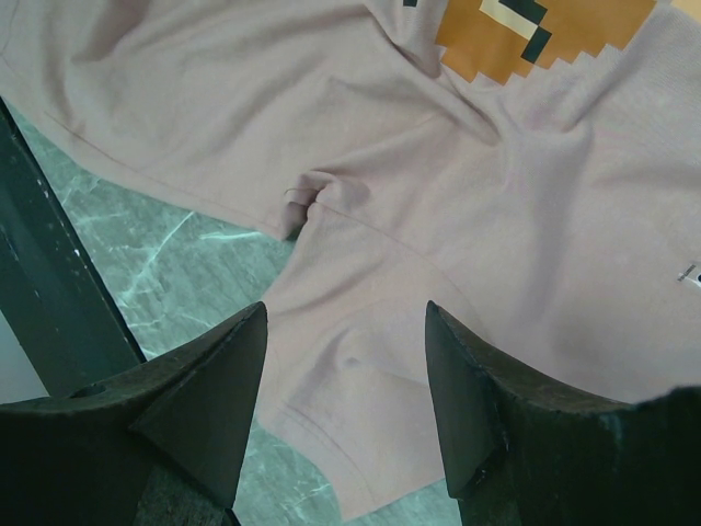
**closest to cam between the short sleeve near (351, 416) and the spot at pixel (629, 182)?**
I'd say the spot at pixel (629, 182).

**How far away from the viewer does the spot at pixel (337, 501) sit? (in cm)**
Roughly 29.4cm.

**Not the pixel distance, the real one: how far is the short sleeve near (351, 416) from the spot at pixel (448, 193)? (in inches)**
approx 6.0in

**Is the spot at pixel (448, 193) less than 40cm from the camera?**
yes

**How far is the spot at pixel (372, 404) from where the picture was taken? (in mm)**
Depth: 269mm.

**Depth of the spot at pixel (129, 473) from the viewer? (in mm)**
Roughly 63mm.

